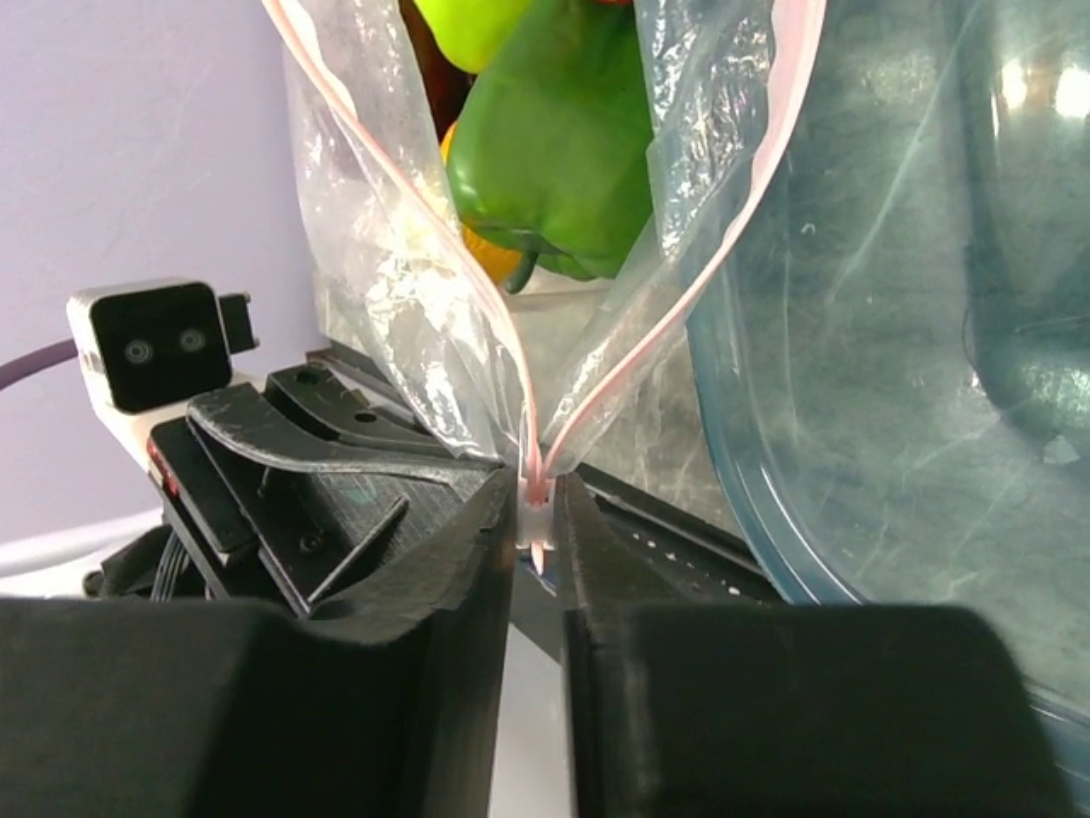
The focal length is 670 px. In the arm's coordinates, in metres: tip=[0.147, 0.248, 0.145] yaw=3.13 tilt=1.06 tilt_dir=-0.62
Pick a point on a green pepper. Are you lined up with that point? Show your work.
Green pepper: pixel (547, 162)
Going straight down, the gripper lands at: (882, 383)
Offset right in the picture ≈ -0.073 m
Offset up in the picture ≈ 0.068 m
Picture right, in the arm's axes = (cos(yaw), sin(yaw)) = (cos(3.13), sin(3.13)) = (-1.000, 0.012)
Picture up, in the arm's axes = (-sin(yaw), cos(yaw)) = (-0.012, -1.000)
Move = offset right · picture right + offset up · picture up = -0.073 · (-1.000, 0.012) + 0.068 · (-0.012, -1.000) = (0.072, -0.069) m
Goal = tip + move = (0.147, 0.248) + (0.072, -0.069) = (0.219, 0.179) m
Length of the move = √(0.072² + (-0.069)²) = 0.100 m
Lined up (within 0.02 m)? 0.100 ≥ 0.02, so no
